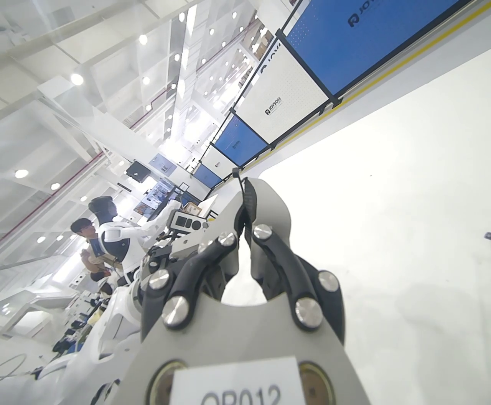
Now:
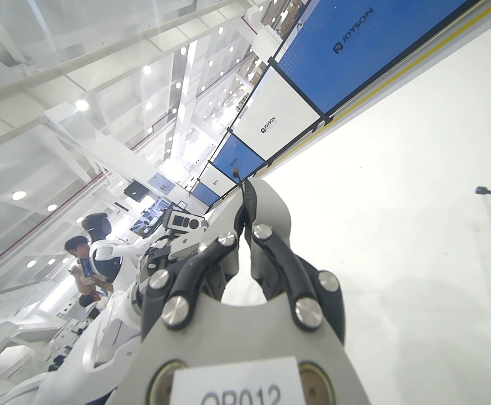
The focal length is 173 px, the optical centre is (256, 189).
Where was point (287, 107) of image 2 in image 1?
[294, 86]
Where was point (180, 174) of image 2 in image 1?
[181, 154]
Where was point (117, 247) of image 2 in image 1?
[124, 230]
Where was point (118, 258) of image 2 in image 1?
[126, 240]
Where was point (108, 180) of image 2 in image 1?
[109, 159]
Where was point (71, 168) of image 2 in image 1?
[71, 146]
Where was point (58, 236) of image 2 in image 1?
[64, 214]
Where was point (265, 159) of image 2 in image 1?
[269, 143]
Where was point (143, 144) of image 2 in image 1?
[142, 122]
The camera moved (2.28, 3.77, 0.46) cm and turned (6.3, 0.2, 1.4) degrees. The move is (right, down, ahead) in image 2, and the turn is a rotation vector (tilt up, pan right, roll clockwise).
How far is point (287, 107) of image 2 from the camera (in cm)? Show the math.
In image 1: (294, 86)
Lens distortion: small
Corrected for the turn = (294, 86) rotated by (-6.3, -0.2, -1.4) degrees = (289, 110)
Shift in y = 110 - 107 = 3 px, too small to triangulate
Depth ≈ 251.1 cm
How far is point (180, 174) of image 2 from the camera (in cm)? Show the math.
In image 1: (181, 154)
Lens distortion: small
Corrected for the turn = (181, 154) rotated by (-6.3, -0.2, -1.4) degrees = (181, 175)
Shift in x = 181 - 180 = 1 px, too small to triangulate
Depth ≈ 561.3 cm
